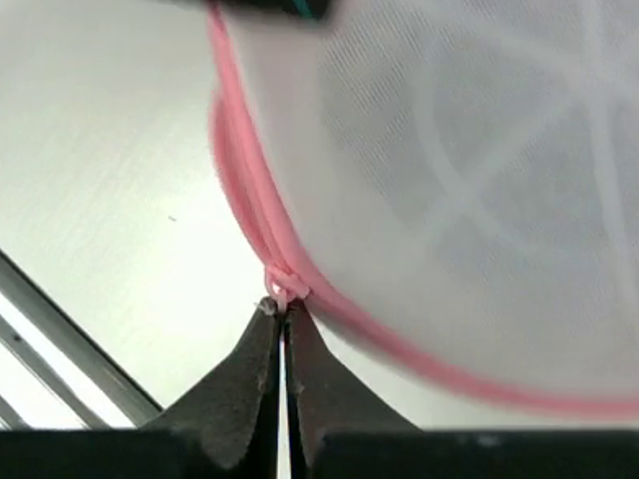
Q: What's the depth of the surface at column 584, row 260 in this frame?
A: 24.8 centimetres
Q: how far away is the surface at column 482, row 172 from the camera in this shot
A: 25.1 centimetres
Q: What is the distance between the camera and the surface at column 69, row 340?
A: 29.4 centimetres
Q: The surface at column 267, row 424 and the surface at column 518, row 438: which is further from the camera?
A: the surface at column 267, row 424
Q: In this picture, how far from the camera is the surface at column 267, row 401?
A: 9.0 centimetres
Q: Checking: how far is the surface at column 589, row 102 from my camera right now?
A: 24.3 centimetres
